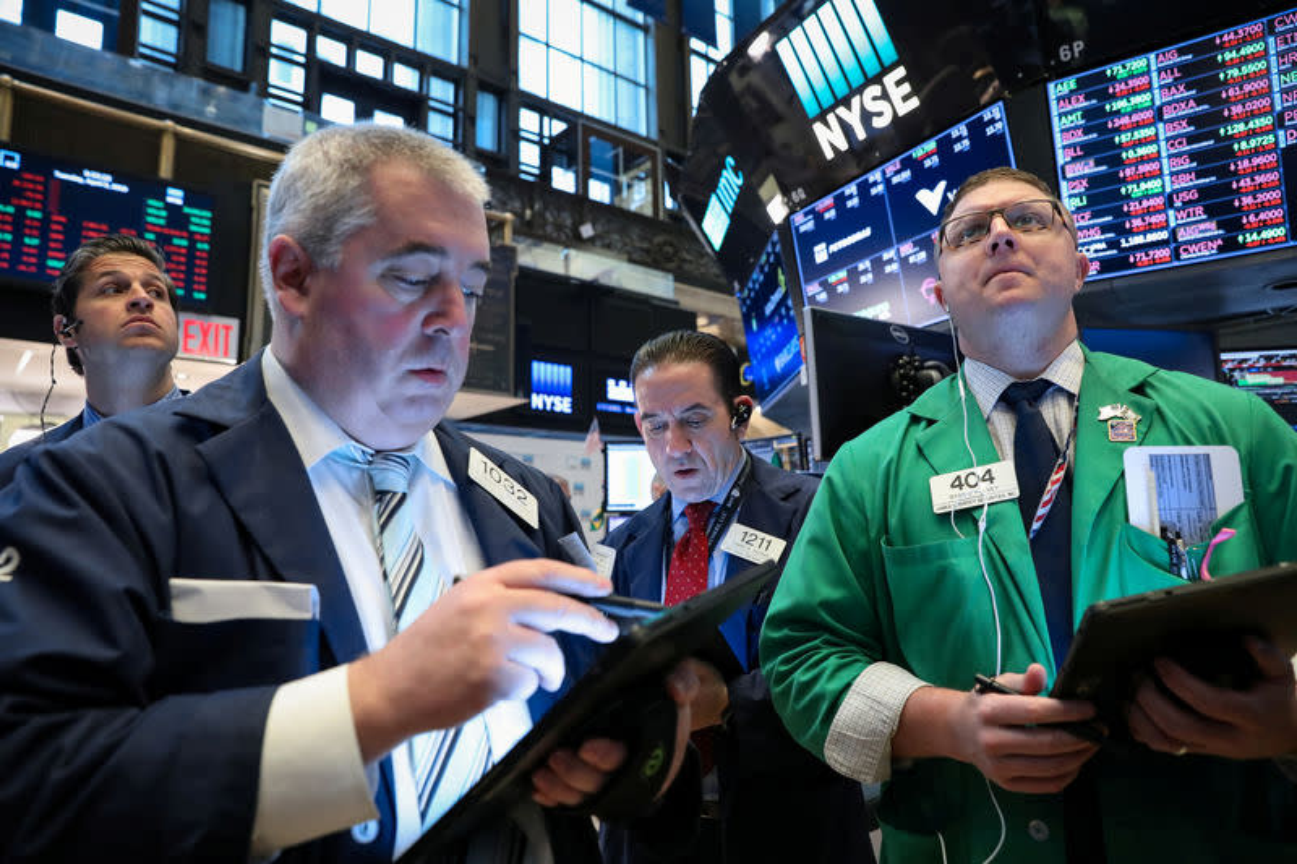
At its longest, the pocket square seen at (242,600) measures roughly 10.2 centimeters.
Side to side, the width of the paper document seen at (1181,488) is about 11.0 centimeters.
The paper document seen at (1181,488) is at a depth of 89.6 centimeters.
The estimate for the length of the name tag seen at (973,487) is 8.7 centimeters.
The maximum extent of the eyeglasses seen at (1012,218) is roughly 14.2 centimeters.
